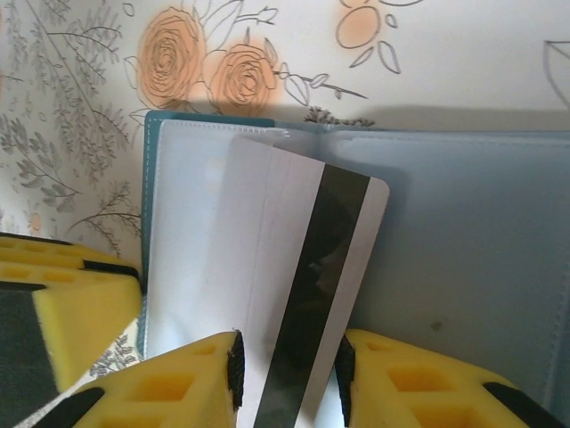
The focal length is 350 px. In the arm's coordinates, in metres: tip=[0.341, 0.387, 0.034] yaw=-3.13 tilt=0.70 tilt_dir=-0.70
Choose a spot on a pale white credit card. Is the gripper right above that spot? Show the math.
Pale white credit card: at (303, 267)
Going straight down, the gripper lands at: (292, 346)
Gap right in the image ≈ 0.004 m
Gap up in the image ≈ 0.022 m
Image right, in the arm's axes = (cos(yaw), sin(yaw)) = (cos(-3.13), sin(-3.13)) = (-1.000, -0.012)
Image up, in the arm's axes = (-sin(yaw), cos(yaw)) = (0.012, -1.000)
Move = gap right × image right + gap up × image up = 0.004 × (-1.000, -0.012) + 0.022 × (0.012, -1.000) = (-0.004, -0.022) m
New position = tip + move = (0.341, 0.387) + (-0.004, -0.022) = (0.337, 0.365) m
Distance to move = √((-0.004)² + (-0.022)²) = 0.022 m
Lined up (within 0.02 m)? 0.022 ≥ 0.02, so no
